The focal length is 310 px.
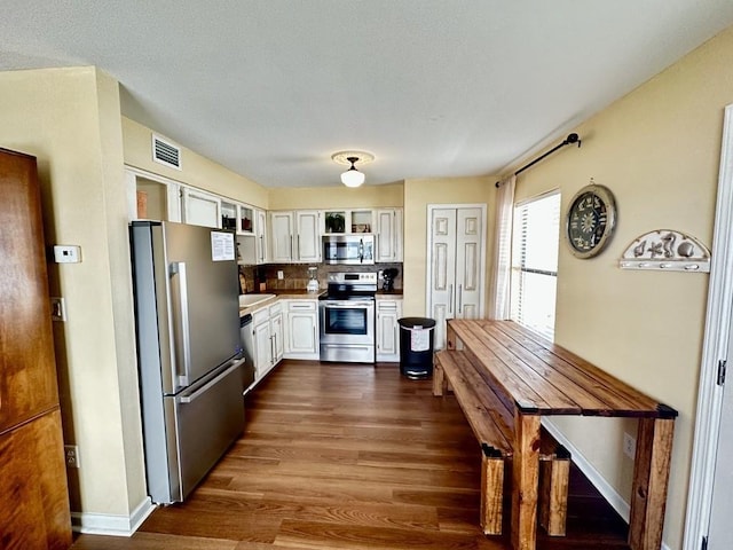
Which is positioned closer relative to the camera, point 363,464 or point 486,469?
point 486,469

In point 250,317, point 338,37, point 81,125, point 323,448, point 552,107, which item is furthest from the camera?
point 250,317

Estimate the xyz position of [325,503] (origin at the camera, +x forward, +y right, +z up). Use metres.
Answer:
(1.88, -0.25, -1.39)

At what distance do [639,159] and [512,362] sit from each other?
136cm

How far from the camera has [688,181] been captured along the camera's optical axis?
1.40 m

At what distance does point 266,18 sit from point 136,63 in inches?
30.3

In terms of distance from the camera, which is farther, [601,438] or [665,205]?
[601,438]

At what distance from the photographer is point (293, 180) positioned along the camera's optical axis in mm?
3969

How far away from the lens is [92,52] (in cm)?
140

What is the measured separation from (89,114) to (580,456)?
360 cm

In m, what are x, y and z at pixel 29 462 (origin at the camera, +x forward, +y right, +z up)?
(1.44, -1.57, -0.87)

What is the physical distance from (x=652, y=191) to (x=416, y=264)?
8.45 feet

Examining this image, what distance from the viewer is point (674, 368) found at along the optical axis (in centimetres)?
145

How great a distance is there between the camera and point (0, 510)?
1.32 metres

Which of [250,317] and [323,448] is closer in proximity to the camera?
[323,448]

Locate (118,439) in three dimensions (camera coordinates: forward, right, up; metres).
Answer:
(1.67, -1.34, -0.89)

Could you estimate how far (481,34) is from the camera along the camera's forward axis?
130 cm

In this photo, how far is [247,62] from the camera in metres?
1.47

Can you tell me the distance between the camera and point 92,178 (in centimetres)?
156

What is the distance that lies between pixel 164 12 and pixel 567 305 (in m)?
2.82

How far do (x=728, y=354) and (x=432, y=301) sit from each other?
9.41 ft

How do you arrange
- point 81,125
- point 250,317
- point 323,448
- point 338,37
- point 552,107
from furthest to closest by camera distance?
1. point 250,317
2. point 323,448
3. point 552,107
4. point 81,125
5. point 338,37

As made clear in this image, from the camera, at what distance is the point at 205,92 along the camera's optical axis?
1.75m
